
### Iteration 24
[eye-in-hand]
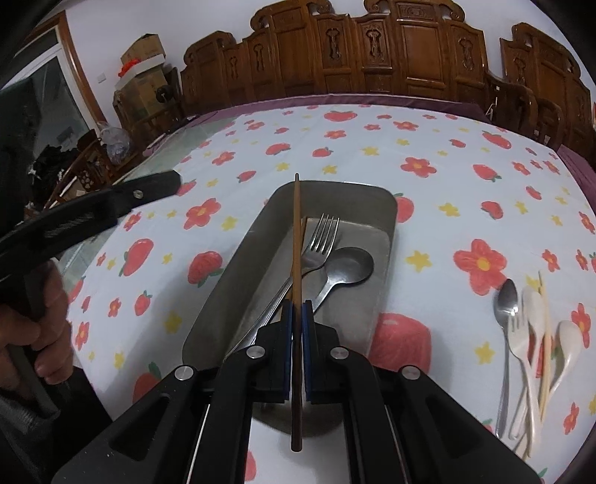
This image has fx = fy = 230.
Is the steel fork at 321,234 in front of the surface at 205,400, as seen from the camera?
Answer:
nope
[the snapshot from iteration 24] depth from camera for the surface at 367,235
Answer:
I'd say 23.4 centimeters.

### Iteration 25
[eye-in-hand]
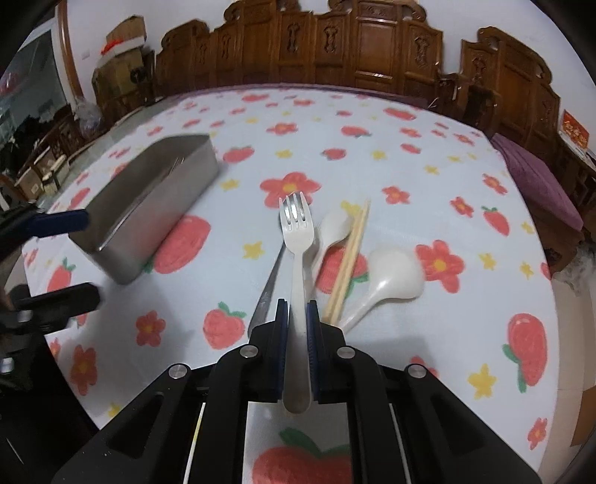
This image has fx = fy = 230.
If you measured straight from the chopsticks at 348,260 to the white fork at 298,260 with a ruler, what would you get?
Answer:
Approximately 5.5 centimeters.
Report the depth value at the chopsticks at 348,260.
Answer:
18.9 centimeters from the camera.
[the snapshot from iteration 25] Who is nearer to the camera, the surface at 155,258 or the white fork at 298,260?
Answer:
It looks like the white fork at 298,260 is nearer.
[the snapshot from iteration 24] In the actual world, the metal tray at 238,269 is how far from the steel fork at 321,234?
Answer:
About 9.7 centimeters apart.
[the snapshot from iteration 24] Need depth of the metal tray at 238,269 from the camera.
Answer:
Depth: 19.3 centimeters.
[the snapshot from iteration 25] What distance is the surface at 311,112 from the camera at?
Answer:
41.6 centimeters, roughly.
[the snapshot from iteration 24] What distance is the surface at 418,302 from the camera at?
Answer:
Roughly 17.9 centimeters.
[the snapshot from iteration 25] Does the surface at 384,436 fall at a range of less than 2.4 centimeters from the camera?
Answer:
nope
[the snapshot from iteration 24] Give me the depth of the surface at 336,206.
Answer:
That's 23.9 centimeters.
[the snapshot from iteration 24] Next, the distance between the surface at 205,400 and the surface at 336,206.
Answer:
Around 21.6 centimeters, point to point.
